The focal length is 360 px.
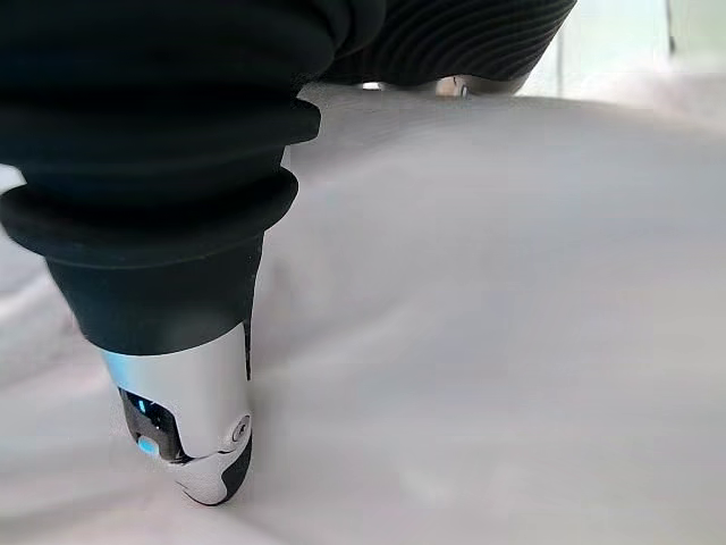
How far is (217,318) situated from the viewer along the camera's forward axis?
3.78 inches

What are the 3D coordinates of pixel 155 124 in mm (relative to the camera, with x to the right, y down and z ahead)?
(-23, -20, 44)

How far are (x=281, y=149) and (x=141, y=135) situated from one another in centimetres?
2.6

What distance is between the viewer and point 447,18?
0.325 ft

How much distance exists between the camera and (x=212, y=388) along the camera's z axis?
0.091m

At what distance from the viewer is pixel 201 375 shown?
87 millimetres

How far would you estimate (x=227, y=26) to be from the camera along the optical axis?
0.043 meters

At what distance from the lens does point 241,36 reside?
0.145ft

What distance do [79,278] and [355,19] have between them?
8.7 cm

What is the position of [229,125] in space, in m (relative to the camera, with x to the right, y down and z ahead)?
(-0.016, -0.022, 0.048)

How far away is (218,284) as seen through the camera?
0.236ft

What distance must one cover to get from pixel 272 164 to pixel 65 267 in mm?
65

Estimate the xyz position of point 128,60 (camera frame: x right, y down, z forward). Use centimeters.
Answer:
(-2.5, -2.6, 4.1)

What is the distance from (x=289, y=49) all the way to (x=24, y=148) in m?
0.035

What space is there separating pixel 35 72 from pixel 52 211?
0.060 ft

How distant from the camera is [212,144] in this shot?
48mm

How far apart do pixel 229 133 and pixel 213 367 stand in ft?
0.188

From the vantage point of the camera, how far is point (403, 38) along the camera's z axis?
107 mm
